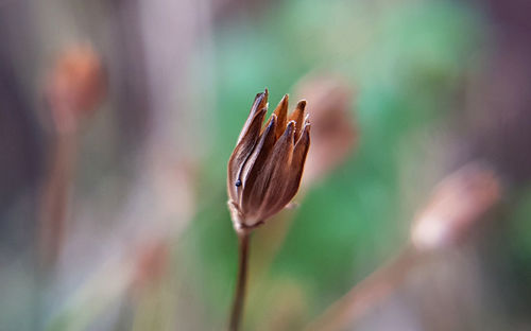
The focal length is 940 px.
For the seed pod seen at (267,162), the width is 0.7cm.
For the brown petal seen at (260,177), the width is 0.2cm.
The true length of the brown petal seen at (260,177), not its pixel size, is 1.1cm.
